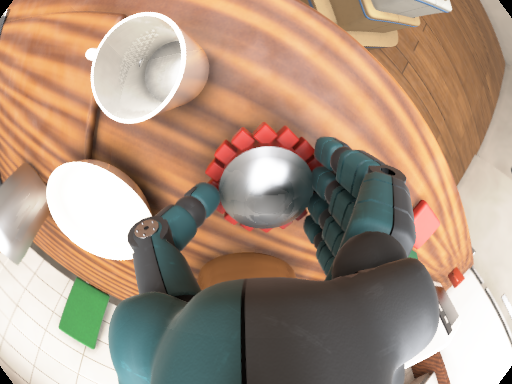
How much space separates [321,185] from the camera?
149mm

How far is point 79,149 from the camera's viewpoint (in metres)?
0.169

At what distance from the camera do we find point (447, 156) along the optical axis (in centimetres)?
117.0

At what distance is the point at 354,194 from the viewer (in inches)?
4.15

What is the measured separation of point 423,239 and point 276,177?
16.24 inches

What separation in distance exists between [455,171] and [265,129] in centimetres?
257.8

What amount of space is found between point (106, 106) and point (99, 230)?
240 mm

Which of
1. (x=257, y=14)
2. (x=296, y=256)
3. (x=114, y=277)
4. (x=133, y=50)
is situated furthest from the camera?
(x=114, y=277)

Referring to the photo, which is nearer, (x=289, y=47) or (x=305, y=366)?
(x=305, y=366)

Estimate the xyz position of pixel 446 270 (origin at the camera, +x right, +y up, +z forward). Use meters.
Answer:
(0.955, -0.393, 0.520)

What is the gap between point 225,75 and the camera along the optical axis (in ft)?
0.535

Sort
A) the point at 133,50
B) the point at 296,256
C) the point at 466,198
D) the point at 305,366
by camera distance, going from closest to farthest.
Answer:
the point at 305,366
the point at 133,50
the point at 296,256
the point at 466,198

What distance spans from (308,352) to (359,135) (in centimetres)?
23.7

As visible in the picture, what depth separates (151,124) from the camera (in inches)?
7.22

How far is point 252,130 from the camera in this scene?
196 millimetres

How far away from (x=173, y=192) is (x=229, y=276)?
143 mm

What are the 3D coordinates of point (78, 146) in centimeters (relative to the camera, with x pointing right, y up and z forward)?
(-24.2, 6.2, 16.7)

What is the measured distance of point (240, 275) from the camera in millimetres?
250

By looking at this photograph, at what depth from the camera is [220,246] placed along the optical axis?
287 millimetres

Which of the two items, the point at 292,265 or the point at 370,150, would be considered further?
the point at 292,265

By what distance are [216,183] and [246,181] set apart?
0.041 metres

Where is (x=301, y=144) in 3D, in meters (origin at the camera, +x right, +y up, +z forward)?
(0.041, 0.043, 0.160)

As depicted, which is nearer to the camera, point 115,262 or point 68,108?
point 68,108
